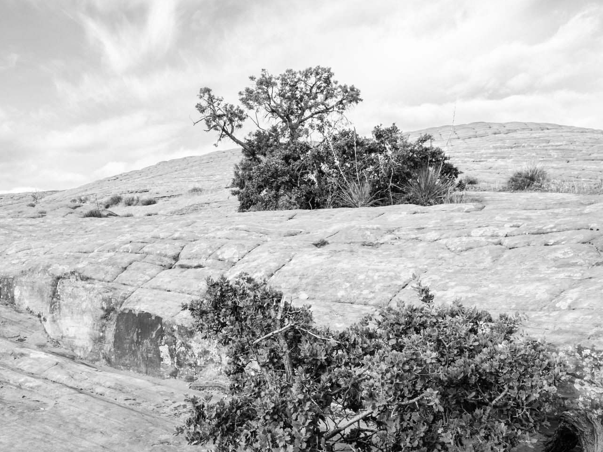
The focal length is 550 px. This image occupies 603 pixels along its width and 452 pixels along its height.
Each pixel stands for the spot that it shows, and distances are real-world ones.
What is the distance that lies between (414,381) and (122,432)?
4094mm

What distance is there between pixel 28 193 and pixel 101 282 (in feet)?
127

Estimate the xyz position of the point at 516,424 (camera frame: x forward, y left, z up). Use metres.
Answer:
(4.97, -1.79, -1.72)

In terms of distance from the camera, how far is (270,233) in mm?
12302

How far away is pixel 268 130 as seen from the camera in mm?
28616

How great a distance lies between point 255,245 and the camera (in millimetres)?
11640

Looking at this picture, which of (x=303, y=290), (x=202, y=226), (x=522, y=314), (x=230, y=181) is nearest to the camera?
(x=522, y=314)

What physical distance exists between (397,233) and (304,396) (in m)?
6.74

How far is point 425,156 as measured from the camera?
1798 cm

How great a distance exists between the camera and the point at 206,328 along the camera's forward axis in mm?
5655

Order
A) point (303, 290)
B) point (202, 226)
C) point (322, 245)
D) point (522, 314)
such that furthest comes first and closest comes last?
point (202, 226) → point (322, 245) → point (303, 290) → point (522, 314)

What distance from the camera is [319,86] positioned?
30.9 m

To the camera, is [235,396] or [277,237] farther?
[277,237]

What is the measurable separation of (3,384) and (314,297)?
17.4ft

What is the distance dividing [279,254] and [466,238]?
3324 mm

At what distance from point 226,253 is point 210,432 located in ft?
22.7

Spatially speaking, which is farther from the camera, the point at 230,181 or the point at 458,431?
the point at 230,181

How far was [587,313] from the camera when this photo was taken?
7.24m

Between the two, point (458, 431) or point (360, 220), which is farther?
point (360, 220)

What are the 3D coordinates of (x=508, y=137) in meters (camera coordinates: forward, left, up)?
(34.66, -11.35, 4.82)

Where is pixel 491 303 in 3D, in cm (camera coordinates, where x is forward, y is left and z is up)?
(801, -251, -109)

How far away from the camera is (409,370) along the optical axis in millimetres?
4808

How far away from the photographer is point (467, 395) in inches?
195
